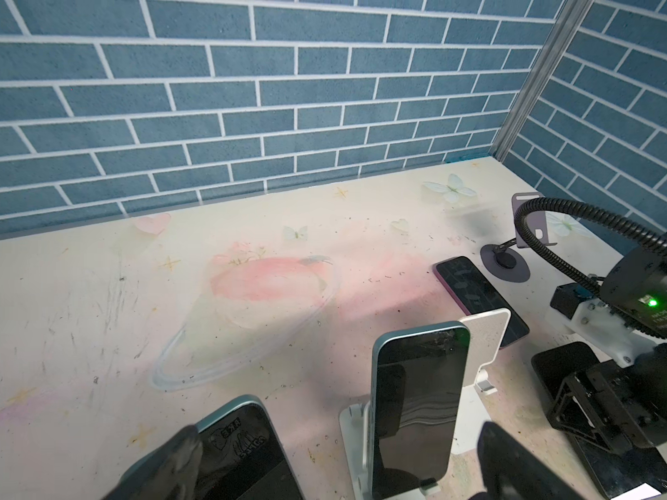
Find the distance between pixel column 187, row 24 and the camera. In cm, please. No need to be exact. Answer in a sentence.
The camera sees pixel column 187, row 24 at a depth of 38 cm.
what depth is pixel column 195, row 100 at
In cm, please. No need to be exact. Answer in a sentence.
The z-distance from the camera to pixel column 195, row 100 is 44 cm.
How far from the camera would you say pixel column 377, row 107 is? In cm, please. No need to be exact. Answer in a sentence.
The camera is separated from pixel column 377, row 107 by 57 cm.
Is pixel column 598, row 314 farther from the camera than pixel column 470, row 233, or is it the other way around? Answer in a sentence.
For pixel column 598, row 314 versus pixel column 470, row 233, the deeper object is pixel column 470, row 233.
